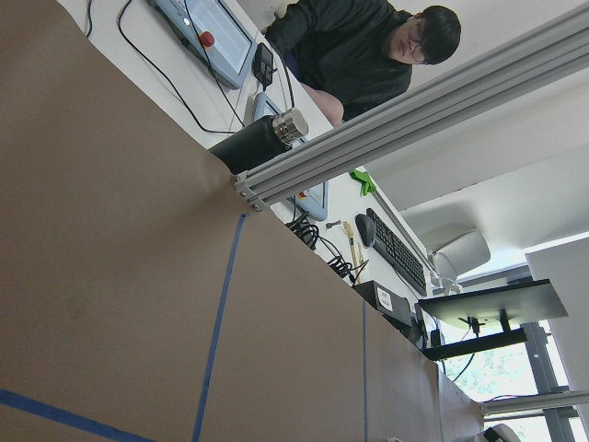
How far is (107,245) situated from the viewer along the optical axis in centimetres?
45.6

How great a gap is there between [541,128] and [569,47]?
2099mm

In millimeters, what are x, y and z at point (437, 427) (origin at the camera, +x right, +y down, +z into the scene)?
(353, 505, 1056)

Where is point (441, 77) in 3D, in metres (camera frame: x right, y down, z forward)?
(0.177, -0.176, 0.518)

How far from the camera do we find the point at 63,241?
41.7 cm

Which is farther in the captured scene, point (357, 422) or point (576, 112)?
point (576, 112)

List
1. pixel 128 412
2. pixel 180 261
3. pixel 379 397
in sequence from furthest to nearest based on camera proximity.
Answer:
pixel 379 397 → pixel 180 261 → pixel 128 412

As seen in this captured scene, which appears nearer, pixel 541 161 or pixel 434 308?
pixel 434 308

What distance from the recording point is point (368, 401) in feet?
2.663

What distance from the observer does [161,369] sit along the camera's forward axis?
461 mm

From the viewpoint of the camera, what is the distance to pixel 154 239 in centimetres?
51.0

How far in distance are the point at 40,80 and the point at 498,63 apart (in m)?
0.498

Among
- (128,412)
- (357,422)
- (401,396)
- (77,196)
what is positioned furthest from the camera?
(401,396)

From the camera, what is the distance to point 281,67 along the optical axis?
4.026 feet

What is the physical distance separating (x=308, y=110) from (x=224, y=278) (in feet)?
2.777

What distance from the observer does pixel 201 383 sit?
0.500m

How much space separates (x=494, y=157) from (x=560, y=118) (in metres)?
0.363

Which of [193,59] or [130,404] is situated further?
[193,59]

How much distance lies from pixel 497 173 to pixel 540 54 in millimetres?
2004

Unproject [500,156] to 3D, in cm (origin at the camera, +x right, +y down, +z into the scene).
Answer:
(112.0, -36.8, 233.4)

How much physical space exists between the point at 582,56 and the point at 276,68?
0.842 meters

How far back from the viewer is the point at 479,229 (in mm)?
2629

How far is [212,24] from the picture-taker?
94.1 centimetres
